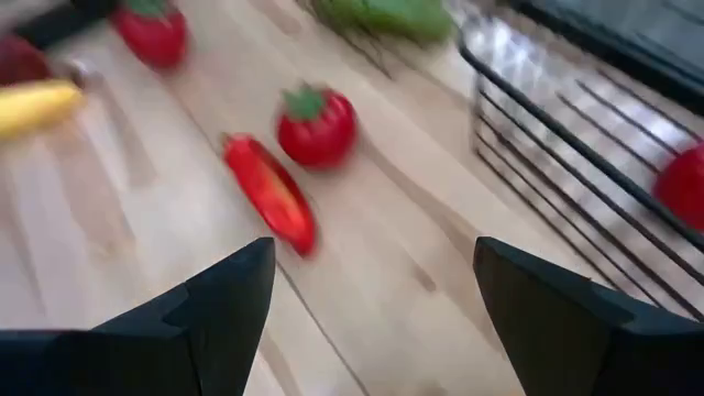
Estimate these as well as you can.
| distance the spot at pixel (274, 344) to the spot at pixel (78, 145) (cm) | 30.8 |
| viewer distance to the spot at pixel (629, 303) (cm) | 6.8 |
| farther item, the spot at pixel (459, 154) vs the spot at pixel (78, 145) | spot at pixel (78, 145) |
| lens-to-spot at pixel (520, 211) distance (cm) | 28.4 |
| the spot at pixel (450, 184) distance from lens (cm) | 30.3 |
